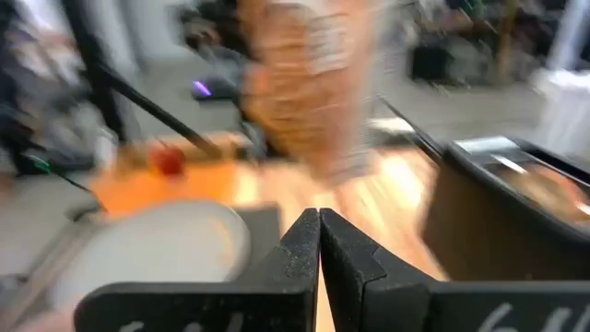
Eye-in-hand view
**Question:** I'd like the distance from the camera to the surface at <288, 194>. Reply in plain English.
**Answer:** By my estimate, the surface at <288, 194> is 0.60 m from the camera.

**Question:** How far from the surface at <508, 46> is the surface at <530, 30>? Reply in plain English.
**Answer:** The distance of the surface at <530, 30> from the surface at <508, 46> is about 0.30 m.

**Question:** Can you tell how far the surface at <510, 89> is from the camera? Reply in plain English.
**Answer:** In camera coordinates, the surface at <510, 89> has a depth of 3.75 m.

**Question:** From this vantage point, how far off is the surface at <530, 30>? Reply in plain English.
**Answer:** The distance between the lens and the surface at <530, 30> is 3.78 m.

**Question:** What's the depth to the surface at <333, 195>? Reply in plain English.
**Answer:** The depth of the surface at <333, 195> is 0.59 m.

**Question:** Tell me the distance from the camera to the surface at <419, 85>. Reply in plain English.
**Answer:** Relative to the camera, the surface at <419, 85> sits at a depth of 4.15 m.

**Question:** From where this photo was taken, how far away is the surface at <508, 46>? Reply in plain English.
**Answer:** The distance from the camera to the surface at <508, 46> is 3.84 m.

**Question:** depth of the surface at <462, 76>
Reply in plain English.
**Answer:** The estimated depth of the surface at <462, 76> from the camera is 4.14 m.

